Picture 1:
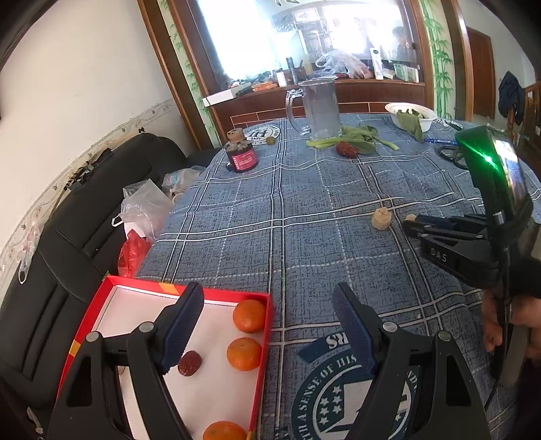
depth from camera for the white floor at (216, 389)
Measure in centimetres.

I'd say 14.3 cm.

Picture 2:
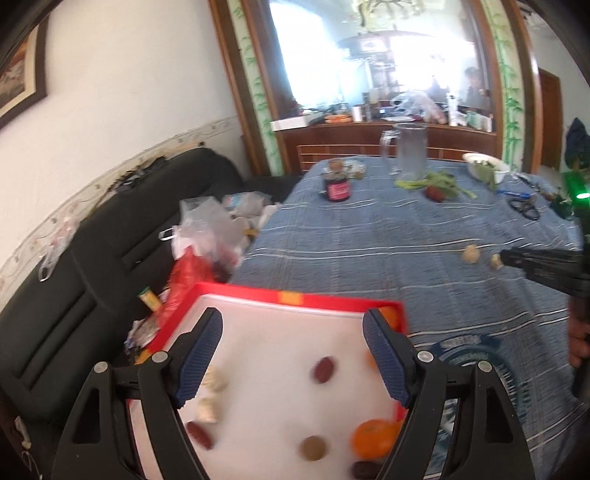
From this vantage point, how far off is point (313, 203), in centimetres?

Approximately 48.0 cm.

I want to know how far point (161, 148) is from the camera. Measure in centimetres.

It's roughly 106.1 cm from the lens.

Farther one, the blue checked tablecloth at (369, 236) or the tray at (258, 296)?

It's the blue checked tablecloth.

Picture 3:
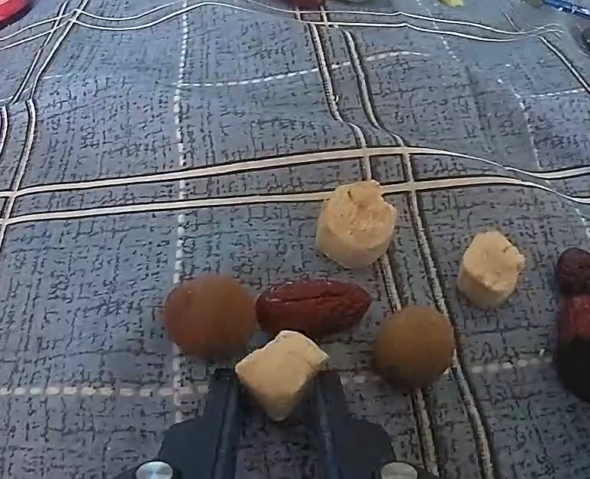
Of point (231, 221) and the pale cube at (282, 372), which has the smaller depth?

The pale cube at (282, 372) is the nearer one.

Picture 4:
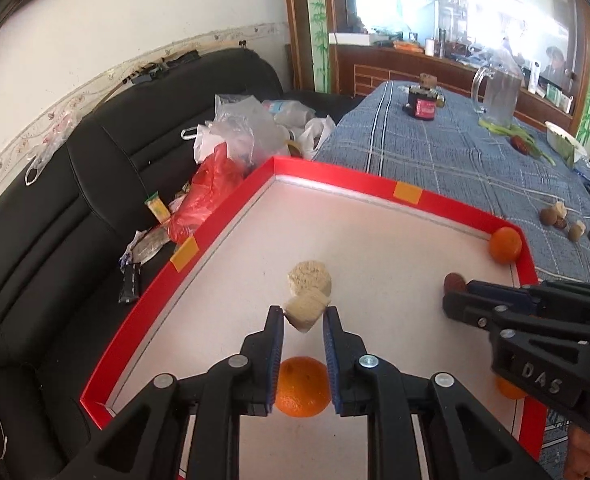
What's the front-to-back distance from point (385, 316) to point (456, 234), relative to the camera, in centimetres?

Point (456, 234) is 4.6 cm farther back.

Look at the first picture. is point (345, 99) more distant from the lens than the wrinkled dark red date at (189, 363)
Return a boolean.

true

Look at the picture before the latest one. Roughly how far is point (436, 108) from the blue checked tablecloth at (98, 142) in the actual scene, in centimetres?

They're about 14.9 cm apart.

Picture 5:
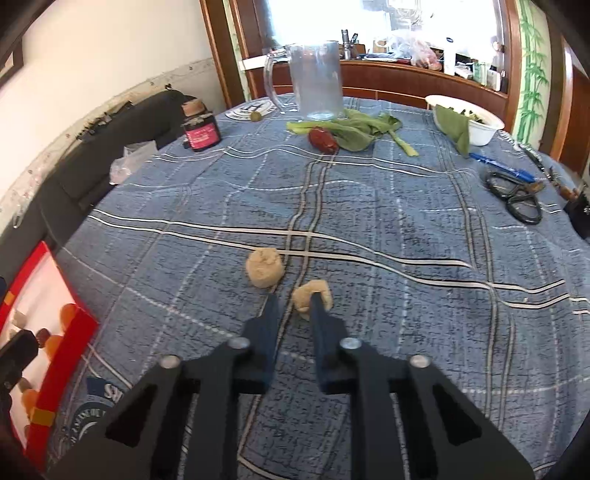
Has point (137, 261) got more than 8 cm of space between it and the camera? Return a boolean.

true

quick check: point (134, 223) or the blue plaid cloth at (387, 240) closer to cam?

It's the blue plaid cloth at (387, 240).

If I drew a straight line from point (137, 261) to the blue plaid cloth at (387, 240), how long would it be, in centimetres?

Roughly 22.7 cm.

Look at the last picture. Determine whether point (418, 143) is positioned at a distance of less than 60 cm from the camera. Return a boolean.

true

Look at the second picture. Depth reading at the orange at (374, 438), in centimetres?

Estimated at 11.3 cm.

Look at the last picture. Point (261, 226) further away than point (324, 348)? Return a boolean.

true

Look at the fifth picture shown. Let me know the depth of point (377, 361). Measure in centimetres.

It's roughly 6.5 cm from the lens.

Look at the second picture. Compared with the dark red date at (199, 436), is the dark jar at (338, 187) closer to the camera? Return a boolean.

false

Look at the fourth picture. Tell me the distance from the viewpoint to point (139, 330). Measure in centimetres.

12.8 cm.

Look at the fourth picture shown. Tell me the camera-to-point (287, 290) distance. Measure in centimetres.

Somewhere near 16.4 cm.

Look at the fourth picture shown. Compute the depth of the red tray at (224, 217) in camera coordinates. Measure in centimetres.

It's roughly 19.6 cm from the lens.

